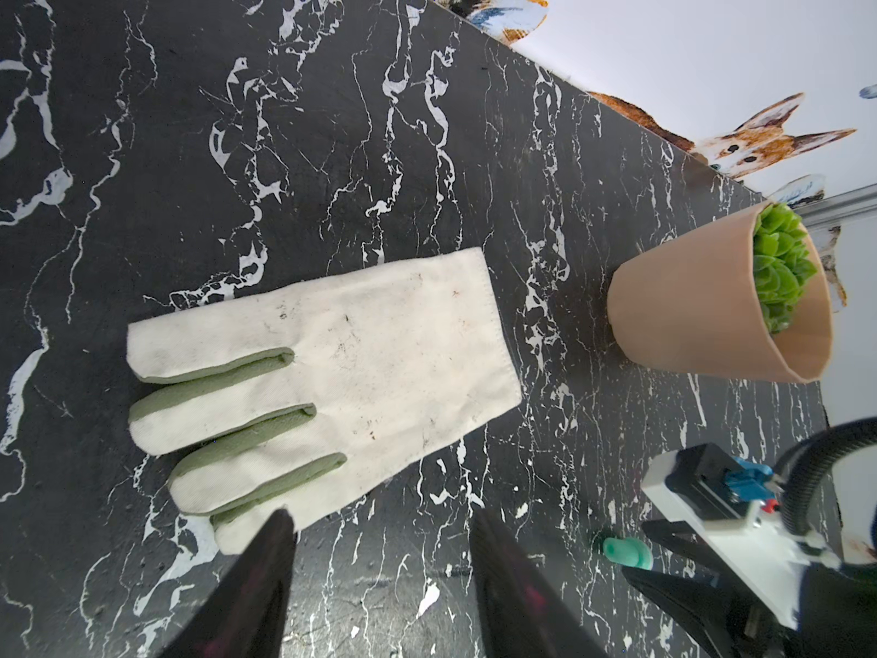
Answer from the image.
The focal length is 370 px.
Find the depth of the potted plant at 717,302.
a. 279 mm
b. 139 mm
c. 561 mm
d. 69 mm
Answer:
a
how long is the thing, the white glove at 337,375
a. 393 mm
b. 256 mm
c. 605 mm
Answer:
b
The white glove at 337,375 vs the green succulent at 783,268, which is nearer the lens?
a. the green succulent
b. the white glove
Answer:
b
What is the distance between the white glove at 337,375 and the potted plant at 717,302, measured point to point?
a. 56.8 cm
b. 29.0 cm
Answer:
b
